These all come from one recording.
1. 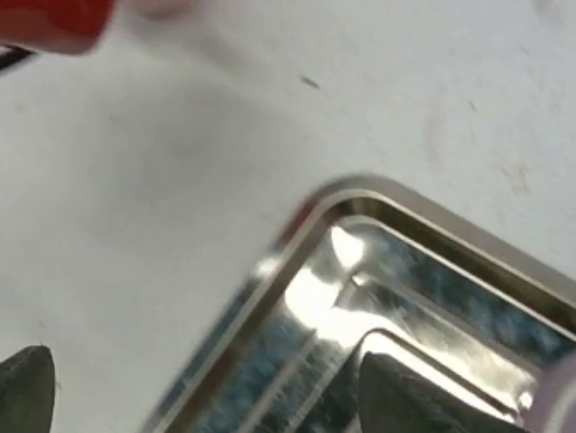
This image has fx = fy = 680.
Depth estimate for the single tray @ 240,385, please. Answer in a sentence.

The single tray @ 240,385 sits about 13.4in away.

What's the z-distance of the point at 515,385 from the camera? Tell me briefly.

12.3in.

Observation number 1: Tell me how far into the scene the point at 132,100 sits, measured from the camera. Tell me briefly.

16.5in, roughly.

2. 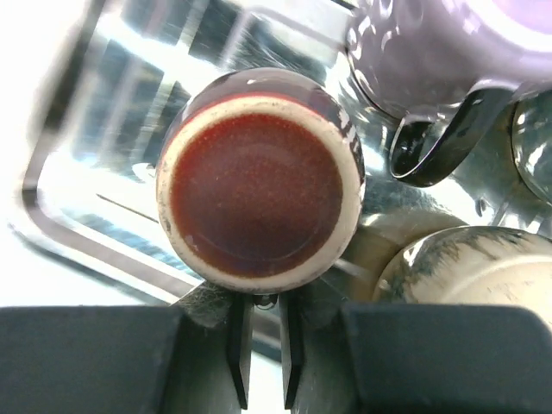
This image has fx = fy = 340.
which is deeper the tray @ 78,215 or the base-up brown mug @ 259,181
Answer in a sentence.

That's the tray.

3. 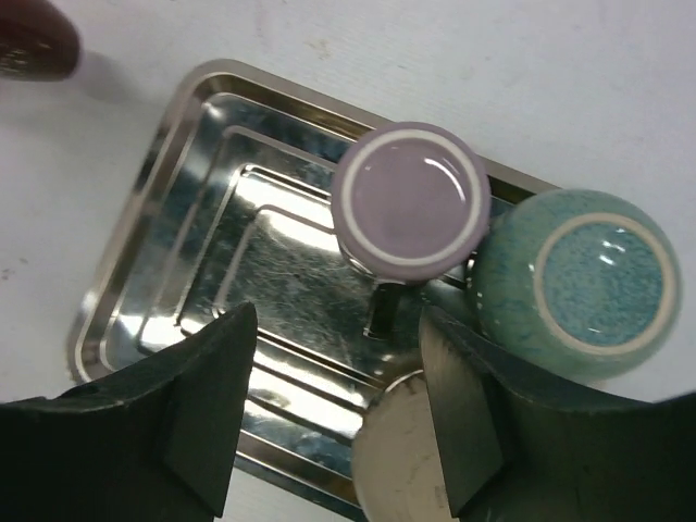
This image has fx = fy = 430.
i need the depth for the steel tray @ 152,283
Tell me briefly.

Approximately 12.0in.

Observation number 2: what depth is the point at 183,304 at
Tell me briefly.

3.1in, roughly.

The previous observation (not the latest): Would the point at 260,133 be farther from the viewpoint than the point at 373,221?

no

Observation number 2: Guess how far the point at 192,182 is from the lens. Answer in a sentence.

I'd estimate 2.7in.

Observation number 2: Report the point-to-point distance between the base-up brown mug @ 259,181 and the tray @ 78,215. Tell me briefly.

About 6.6in, straight-line.

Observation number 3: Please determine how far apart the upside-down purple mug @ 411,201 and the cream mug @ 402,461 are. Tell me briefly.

roughly 5.0in

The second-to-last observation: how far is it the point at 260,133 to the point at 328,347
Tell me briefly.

Around 1.5in, point to point.

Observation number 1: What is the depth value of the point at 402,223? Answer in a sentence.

That's 13.7in.

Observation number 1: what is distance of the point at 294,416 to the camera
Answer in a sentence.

It's roughly 12.9in from the lens.

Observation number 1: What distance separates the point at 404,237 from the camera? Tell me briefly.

Roughly 13.7in.

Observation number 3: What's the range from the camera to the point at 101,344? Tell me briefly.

About 12.0in.

